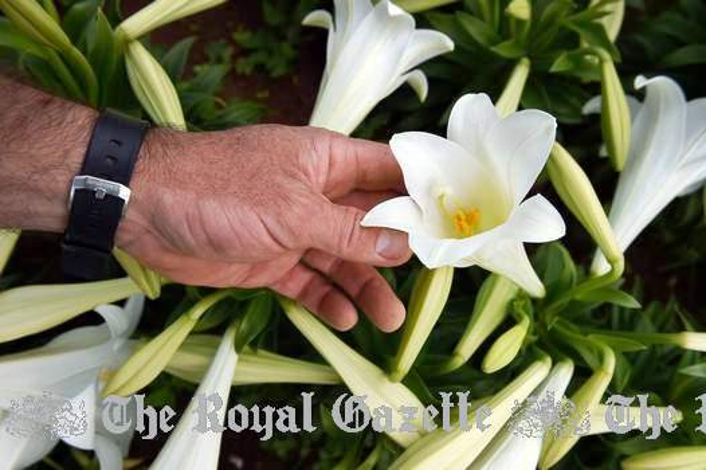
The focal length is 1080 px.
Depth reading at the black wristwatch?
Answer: 480 mm.
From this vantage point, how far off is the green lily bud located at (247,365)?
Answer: 538 mm.
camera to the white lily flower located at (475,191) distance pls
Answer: 494 mm.
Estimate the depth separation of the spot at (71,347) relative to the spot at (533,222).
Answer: 122 mm.
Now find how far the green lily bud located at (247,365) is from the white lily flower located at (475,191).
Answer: 144 mm.
